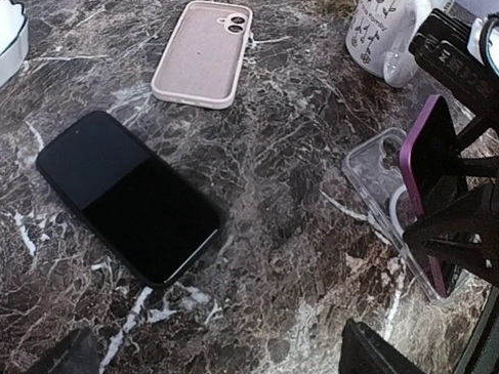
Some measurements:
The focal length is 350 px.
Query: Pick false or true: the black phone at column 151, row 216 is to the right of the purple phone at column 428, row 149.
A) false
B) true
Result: A
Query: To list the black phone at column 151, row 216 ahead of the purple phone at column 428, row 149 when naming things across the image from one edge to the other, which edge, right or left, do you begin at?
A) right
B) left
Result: B
